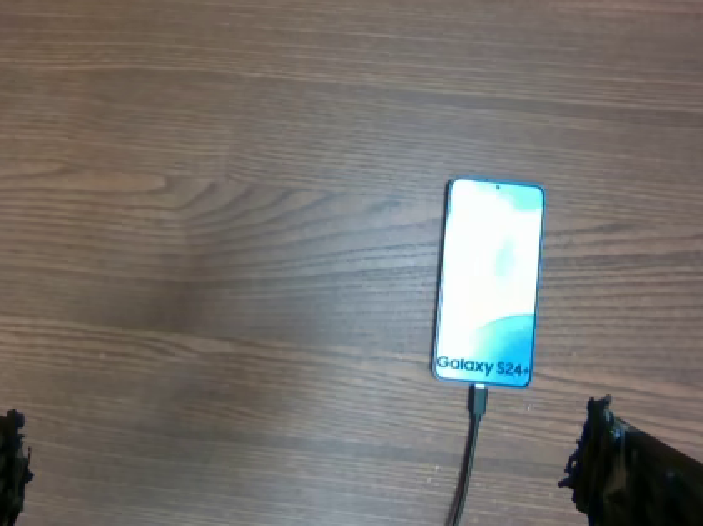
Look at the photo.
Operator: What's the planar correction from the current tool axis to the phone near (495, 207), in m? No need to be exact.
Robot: It's 0.16 m right and 0.08 m down in the gripper's frame.
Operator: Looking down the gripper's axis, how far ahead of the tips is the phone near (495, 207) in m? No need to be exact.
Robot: 0.33 m from the fingertips.
